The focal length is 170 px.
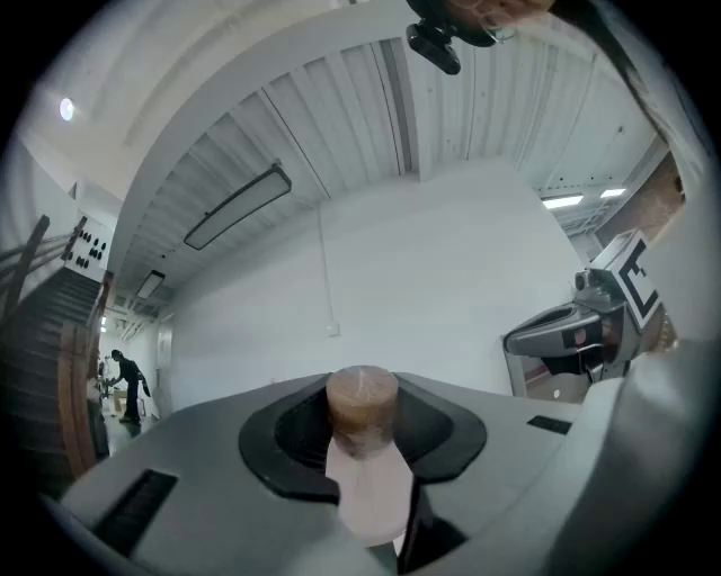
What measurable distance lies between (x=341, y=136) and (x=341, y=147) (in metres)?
0.096

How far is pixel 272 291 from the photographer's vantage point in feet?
4.696

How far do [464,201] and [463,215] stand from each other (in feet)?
0.496

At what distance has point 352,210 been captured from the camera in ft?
4.777

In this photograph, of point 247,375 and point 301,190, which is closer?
point 247,375

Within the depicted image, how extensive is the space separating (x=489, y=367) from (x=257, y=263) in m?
2.135

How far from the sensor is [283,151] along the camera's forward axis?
105.3 cm

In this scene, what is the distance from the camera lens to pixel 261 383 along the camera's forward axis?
118.4cm

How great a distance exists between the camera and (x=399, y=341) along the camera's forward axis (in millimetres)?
1005

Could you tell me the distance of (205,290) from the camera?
6.044 feet

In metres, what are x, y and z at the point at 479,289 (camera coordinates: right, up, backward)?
(0.755, -0.012, -0.952)

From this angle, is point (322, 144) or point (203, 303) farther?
point (203, 303)

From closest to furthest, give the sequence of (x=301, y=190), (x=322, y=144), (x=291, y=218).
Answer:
(x=322, y=144)
(x=301, y=190)
(x=291, y=218)

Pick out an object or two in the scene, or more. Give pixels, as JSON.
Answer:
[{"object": "bottle", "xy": [366, 462]}]

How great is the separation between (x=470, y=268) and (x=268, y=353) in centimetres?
164.3

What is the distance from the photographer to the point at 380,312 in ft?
3.607

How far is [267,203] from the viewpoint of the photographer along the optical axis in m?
1.092

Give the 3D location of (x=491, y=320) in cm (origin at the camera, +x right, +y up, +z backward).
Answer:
(80.0, -19.7, -87.7)
